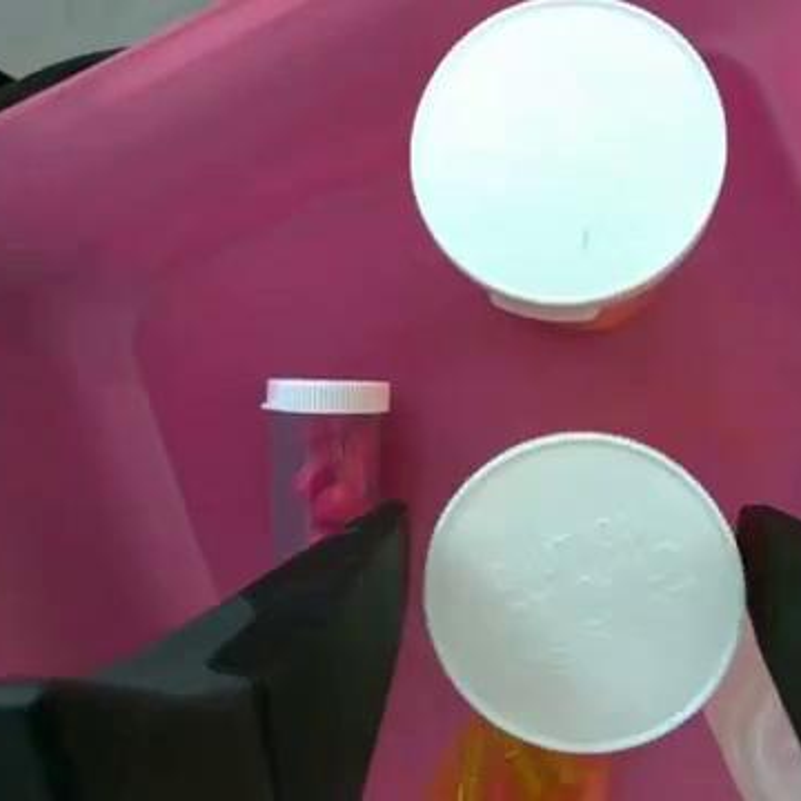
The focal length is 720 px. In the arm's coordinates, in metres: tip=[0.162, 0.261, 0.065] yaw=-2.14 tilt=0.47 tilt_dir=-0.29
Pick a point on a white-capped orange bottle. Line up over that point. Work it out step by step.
White-capped orange bottle: at (586, 590)
Spot straight below the gripper: (577, 533)
Error right in the picture ≈ 0.002 m
Error up in the picture ≈ -0.006 m
Picture right, in the arm's axes = (cos(yaw), sin(yaw)) = (cos(-2.14), sin(-2.14)) = (-0.539, -0.842)
Picture up, in the arm's axes = (-sin(yaw), cos(yaw)) = (0.842, -0.539)
Move = error right × picture right + error up × picture up = 0.002 × (-0.539, -0.842) + (-0.006) × (0.842, -0.539) = (-0.006, 0.002) m
Target = tip + move = (0.162, 0.261) + (-0.006, 0.002) = (0.156, 0.263) m
Length of the move = √((-0.006)² + 0.002²) = 0.006 m
Lined up to begin with (within 0.02 m)? 0.006 < 0.02, so yes
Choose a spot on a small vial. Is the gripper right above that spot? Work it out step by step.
Small vial: at (323, 455)
Spot straight below the gripper: (577, 533)
Error right in the picture ≈ -0.059 m
Error up in the picture ≈ 0.014 m
Picture right, in the arm's axes = (cos(yaw), sin(yaw)) = (cos(-2.14), sin(-2.14)) = (-0.539, -0.842)
Picture up, in the arm's axes = (-sin(yaw), cos(yaw)) = (0.842, -0.539)
Move = error right × picture right + error up × picture up = -0.059 × (-0.539, -0.842) + 0.014 × (0.842, -0.539) = (0.044, 0.042) m
Target = tip + move = (0.162, 0.261) + (0.044, 0.042) = (0.206, 0.303) m
Length of the move = √(0.044² + 0.042²) = 0.061 m
Lined up (within 0.02 m)? 0.061 ≥ 0.02, so no
